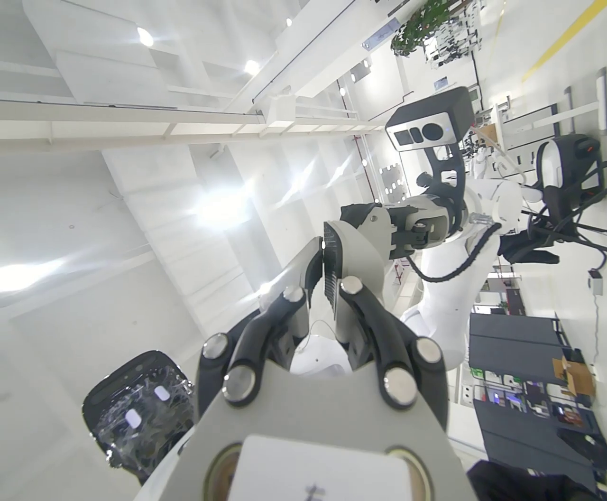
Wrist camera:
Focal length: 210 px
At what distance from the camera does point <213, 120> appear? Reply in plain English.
Its depth is about 4.19m.
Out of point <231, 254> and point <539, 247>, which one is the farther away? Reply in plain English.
It's point <231, 254>.
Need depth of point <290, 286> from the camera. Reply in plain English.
Estimated at 0.09m.
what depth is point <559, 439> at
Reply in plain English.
Roughly 3.02m from the viewpoint.
